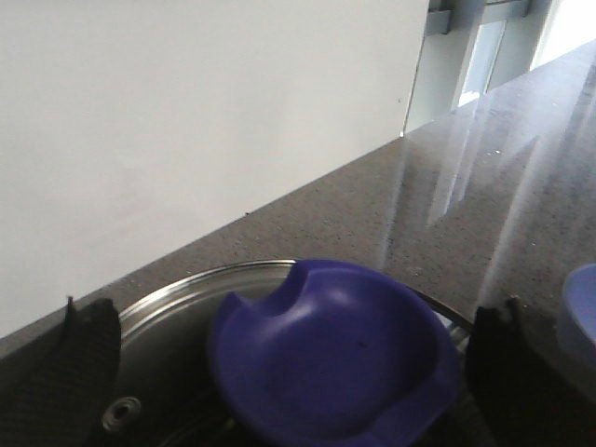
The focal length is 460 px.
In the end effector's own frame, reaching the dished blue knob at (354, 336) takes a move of 1.5 centimeters to the right, 0.2 centimeters down and 0.2 centimeters forward.
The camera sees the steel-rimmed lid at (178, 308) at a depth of 18.8 centimeters.
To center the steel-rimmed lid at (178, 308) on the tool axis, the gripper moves 4.8 centimeters to the left and 3.4 centimeters down.
